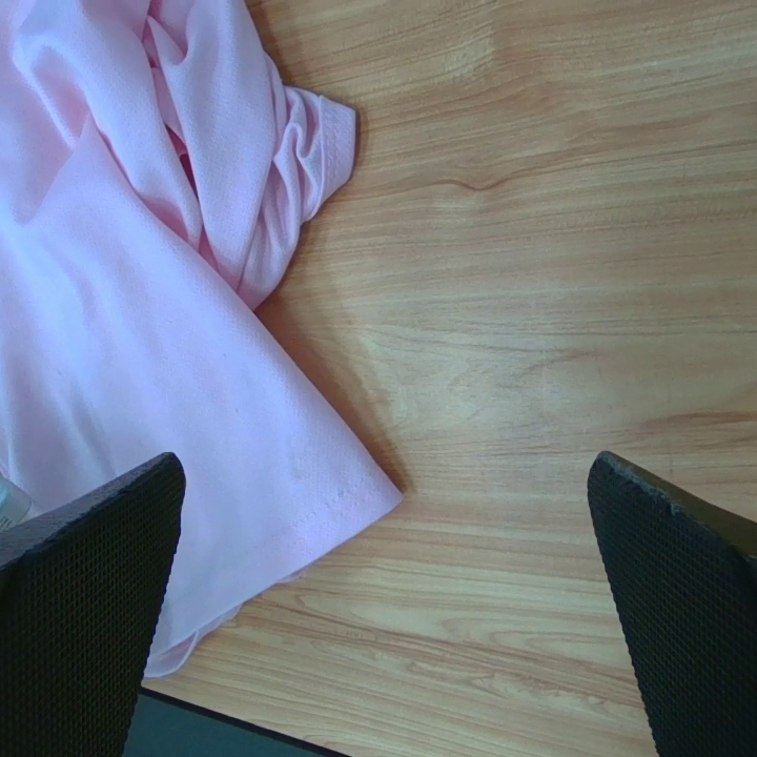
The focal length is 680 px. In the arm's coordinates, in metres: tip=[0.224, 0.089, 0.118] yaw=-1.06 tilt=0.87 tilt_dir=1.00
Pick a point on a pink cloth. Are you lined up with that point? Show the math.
Pink cloth: at (133, 166)
Going straight down, the gripper lands at: (541, 386)
Error right in the image ≈ -0.145 m
Error up in the image ≈ 0.083 m
Image right, in the arm's axes = (cos(yaw), sin(yaw)) = (cos(-1.06), sin(-1.06)) = (0.489, -0.872)
Image up, in the arm's axes = (-sin(yaw), cos(yaw)) = (0.872, 0.489)
Move = error right * image right + error up * image up = -0.145 * (0.489, -0.872) + 0.083 * (0.872, 0.489) = (0.001, 0.167) m
Target = tip + move = (0.224, 0.089) + (0.001, 0.167) = (0.225, 0.256) m
Length of the move = sqrt(0.001^2 + 0.167^2) = 0.167 m
Lined up (within 0.02 m)? 0.167 >= 0.02, so no
